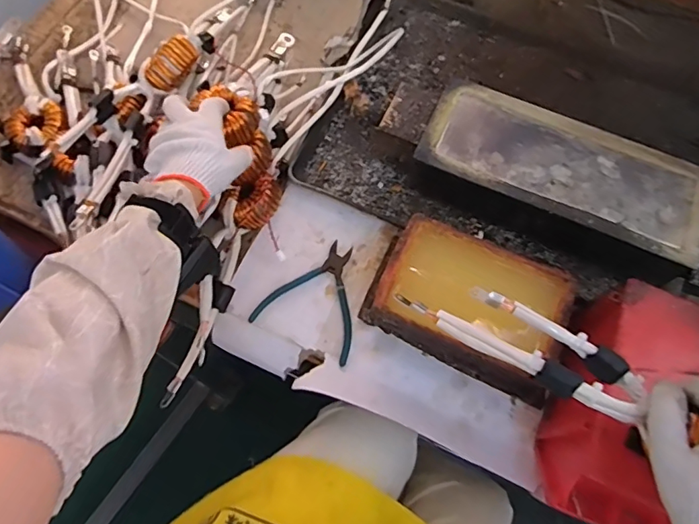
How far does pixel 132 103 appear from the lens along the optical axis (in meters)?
0.640

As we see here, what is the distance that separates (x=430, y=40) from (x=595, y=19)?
28.8 cm

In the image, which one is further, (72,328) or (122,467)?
(122,467)

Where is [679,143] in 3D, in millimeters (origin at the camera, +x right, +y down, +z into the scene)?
(478, -172, 712)

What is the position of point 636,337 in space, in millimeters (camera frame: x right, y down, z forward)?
(279, 74, 480)

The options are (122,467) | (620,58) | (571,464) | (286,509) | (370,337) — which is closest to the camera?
(571,464)

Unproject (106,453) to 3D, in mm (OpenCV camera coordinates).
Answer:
(-513, 406, 1066)

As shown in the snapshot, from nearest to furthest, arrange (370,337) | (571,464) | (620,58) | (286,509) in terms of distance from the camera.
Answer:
(571,464)
(286,509)
(370,337)
(620,58)

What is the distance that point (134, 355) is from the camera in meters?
0.361

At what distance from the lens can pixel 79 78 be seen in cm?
73.1

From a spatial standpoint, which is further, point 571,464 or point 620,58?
point 620,58

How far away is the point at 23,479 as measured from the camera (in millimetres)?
260

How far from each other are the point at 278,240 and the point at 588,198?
14.76 inches

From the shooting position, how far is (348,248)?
63.3 cm

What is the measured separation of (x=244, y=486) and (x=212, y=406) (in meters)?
0.748

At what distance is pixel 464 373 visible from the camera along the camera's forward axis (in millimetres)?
573

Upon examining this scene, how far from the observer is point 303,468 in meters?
0.551

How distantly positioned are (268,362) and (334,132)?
0.329m

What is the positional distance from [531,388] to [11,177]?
728 mm

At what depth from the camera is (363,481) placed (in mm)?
573

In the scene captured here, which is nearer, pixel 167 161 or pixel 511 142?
pixel 167 161

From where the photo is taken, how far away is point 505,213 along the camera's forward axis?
613mm

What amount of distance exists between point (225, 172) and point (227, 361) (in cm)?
84.9
